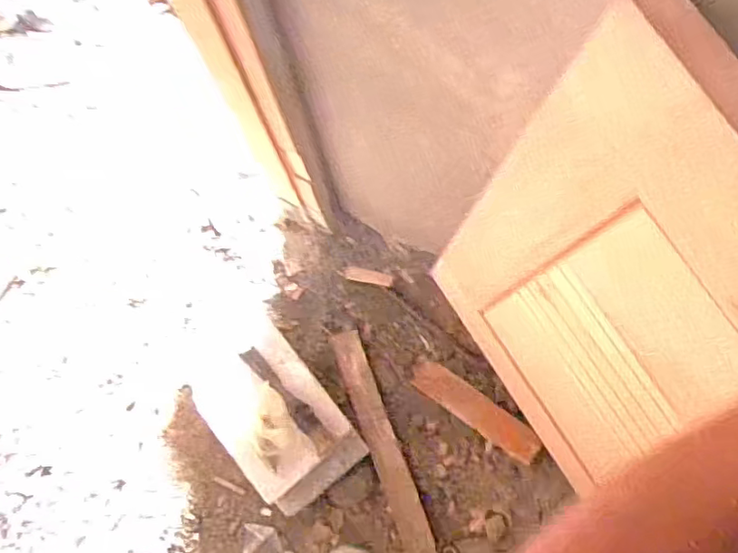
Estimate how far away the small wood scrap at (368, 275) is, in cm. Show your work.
Edge pixels: (342, 271), (393, 281)
Real size ≈ 11.5 cm
Apparent size = √((393 - 342)² + (281 - 271)²) = 52 px
Focal length ≈ 590 px
Distance = focal length × real size / apparent size = 590 × 11.5 / 52 = 130.5 cm
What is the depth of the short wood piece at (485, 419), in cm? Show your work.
Edge pixels: (414, 366), (537, 455)
Real size ≈ 31.1 cm
Apparent size = √((537 - 414)² + (455 - 366)²) = 152 px
Distance = focal length × real size / apparent size = 590 × 31.1 / 152 = 120.7 cm
